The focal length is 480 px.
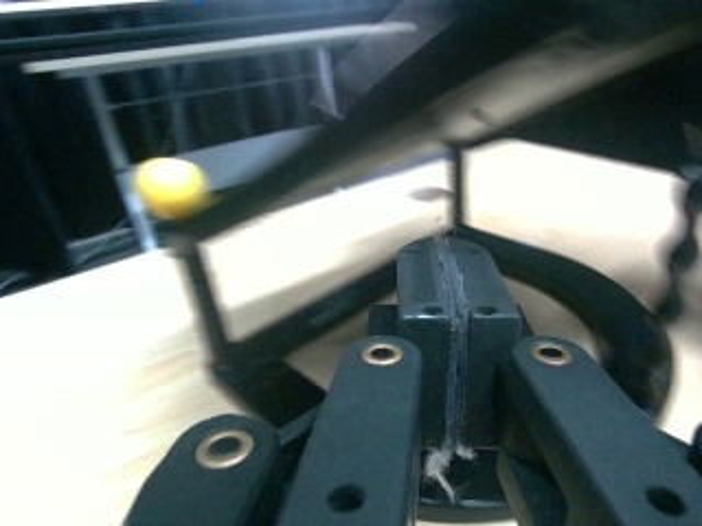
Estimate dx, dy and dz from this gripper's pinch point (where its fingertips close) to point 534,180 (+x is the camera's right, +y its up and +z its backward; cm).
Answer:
(20.8, 11.0, -46.2)

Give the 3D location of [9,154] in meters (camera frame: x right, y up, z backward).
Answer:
(-0.920, 0.295, -1.376)

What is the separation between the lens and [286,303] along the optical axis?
0.394m

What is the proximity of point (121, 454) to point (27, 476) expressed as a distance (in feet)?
0.155

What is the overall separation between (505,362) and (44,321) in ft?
1.427

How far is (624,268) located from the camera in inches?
14.97

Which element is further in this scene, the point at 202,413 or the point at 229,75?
the point at 229,75

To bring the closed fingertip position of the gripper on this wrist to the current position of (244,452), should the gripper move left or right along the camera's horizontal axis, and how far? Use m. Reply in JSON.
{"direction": "left", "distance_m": 0.033}

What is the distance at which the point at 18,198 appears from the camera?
1.455 metres

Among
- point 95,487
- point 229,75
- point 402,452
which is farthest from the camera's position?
point 229,75

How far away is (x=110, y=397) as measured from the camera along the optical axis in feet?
1.048

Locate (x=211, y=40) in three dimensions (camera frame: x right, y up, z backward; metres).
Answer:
(-0.314, 0.508, -1.115)

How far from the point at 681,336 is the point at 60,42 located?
1.143 metres

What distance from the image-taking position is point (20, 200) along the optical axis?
145.6 centimetres

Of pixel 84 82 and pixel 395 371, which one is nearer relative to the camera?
pixel 395 371

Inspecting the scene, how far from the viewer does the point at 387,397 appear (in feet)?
0.212

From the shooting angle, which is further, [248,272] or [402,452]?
[248,272]

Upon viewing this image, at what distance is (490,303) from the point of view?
82 millimetres

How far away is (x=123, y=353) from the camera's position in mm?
359

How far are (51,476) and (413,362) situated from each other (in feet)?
0.913

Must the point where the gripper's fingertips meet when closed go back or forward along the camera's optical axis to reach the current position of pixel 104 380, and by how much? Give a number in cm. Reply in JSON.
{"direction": "forward", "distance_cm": 22.3}

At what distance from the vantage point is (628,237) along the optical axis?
1.391 ft

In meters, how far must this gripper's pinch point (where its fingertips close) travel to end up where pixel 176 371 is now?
0.270

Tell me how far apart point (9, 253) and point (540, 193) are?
168.6 cm

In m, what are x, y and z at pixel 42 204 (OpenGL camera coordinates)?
(-0.871, 0.165, -1.435)

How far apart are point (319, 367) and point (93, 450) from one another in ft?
0.441

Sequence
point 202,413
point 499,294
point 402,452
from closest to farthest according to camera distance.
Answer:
1. point 402,452
2. point 499,294
3. point 202,413
